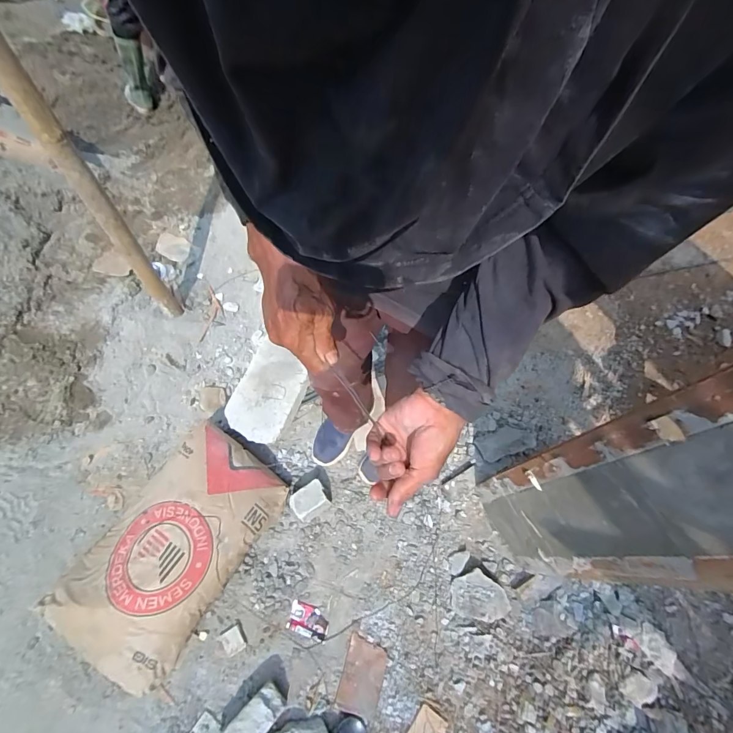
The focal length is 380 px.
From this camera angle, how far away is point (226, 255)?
152.5 centimetres

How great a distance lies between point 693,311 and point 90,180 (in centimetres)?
202.3

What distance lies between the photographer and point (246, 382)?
4.019 feet

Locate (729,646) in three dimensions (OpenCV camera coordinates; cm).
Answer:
(98.5, 76.0, 103.1)

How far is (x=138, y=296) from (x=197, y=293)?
7.62 inches

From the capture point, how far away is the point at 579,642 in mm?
1036

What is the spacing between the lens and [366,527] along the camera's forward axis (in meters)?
1.133

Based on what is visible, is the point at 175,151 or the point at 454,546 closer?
the point at 454,546

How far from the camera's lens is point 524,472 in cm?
89.1

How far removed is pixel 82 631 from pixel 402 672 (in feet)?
2.483

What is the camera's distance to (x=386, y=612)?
3.374ft

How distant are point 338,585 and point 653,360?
1.320 metres

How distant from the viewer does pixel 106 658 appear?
82.7 centimetres

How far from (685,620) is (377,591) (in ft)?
2.816

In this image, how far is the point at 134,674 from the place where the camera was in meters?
0.838

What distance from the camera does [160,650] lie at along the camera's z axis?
858 millimetres

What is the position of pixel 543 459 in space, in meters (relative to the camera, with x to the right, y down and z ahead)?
(0.383, 0.200, 0.821)

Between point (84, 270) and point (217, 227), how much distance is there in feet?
1.627

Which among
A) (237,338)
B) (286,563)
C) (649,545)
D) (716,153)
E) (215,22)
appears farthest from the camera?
(237,338)

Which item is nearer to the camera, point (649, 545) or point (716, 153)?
point (716, 153)

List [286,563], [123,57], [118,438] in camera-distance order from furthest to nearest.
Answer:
[123,57] → [118,438] → [286,563]

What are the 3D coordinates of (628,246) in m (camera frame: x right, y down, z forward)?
(0.192, -0.088, 0.278)

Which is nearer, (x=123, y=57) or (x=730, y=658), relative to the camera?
(x=730, y=658)
